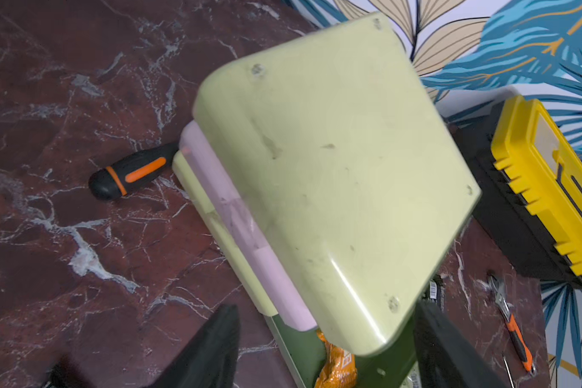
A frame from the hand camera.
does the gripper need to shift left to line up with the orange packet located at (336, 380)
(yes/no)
No

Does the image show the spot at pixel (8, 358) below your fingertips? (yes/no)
Yes

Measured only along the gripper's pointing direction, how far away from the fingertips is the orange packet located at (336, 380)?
13.6 centimeters

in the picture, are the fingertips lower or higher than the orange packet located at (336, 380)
Higher

